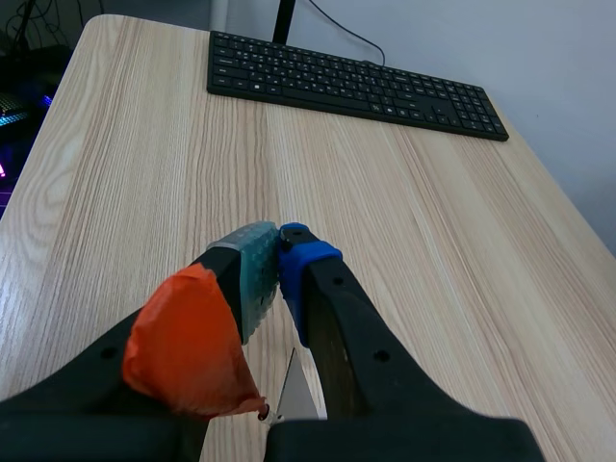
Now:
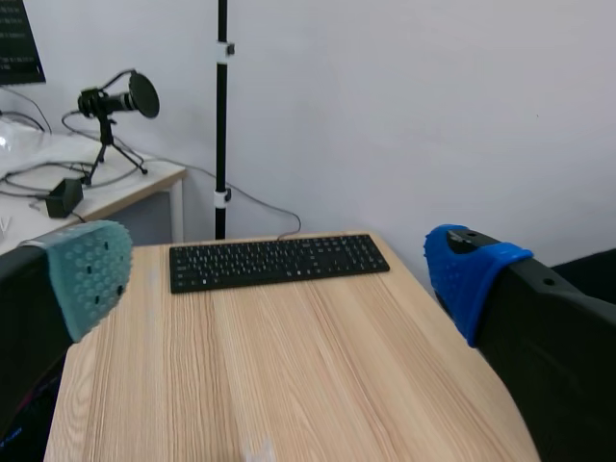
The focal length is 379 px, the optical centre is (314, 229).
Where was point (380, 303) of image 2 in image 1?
[495, 178]
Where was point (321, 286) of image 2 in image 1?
[417, 136]
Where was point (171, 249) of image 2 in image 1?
[213, 34]
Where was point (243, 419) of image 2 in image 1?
hidden
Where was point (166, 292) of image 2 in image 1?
[200, 89]
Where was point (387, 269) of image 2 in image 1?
[504, 137]
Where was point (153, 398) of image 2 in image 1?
[164, 224]
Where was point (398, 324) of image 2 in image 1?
[520, 211]
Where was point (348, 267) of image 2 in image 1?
[455, 121]
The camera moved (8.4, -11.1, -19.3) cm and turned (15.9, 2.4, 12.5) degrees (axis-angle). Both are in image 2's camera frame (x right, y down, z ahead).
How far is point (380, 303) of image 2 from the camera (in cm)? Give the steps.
In image 1: (495, 178)
Lens distortion: small
With the camera's turn undone = (495, 178) rotated by (-15.9, -2.4, -12.5) degrees = (470, 248)
Shift in x = 470 - 380 = 90 px
Pixels from centre = 470 - 314 = 156 px
Depth = (focal length * move right - pixels from centre * move ahead) / shift = (379 * 8.4 - 156 * (-19.3)) / 90 = (3183.6 - (-3010.8)) / 90 = 6194.4 / 90 = 68.8 cm
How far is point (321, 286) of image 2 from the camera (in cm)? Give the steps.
In image 1: (417, 136)
Lens distortion: small
With the camera's turn undone = (417, 136) rotated by (-15.9, -2.4, -12.5) degrees = (387, 225)
Shift in x = 387 - 321 = 66 px
Pixels from centre = 387 - 314 = 73 px
Depth = (focal length * move right - pixels from centre * move ahead) / shift = (379 * 8.4 - 73 * (-19.3)) / 66 = (3183.6 - (-1408.9)) / 66 = 4592.5 / 66 = 69.6 cm
